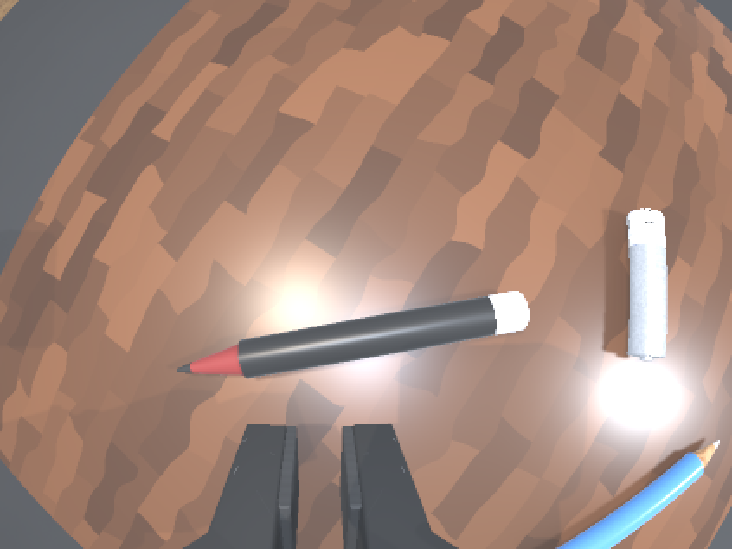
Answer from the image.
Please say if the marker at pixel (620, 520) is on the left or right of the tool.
My answer: right.
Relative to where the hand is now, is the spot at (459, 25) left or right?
Easy: right.
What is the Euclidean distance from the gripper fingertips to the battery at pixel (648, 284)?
Distance is 0.117 m.
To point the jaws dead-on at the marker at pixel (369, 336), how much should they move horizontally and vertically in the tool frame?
Correction is 0.014 m to the right and 0.023 m up.
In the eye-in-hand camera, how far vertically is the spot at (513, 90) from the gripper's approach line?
Go 0.105 m up.
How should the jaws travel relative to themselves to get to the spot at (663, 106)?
0.152 m to the right, 0.117 m up and 0.061 m forward, relative to the hand.
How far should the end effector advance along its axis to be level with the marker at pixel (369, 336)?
0.025 m from the fingertips.
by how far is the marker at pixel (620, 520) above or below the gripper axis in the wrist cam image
Nudge it 0.032 m down.
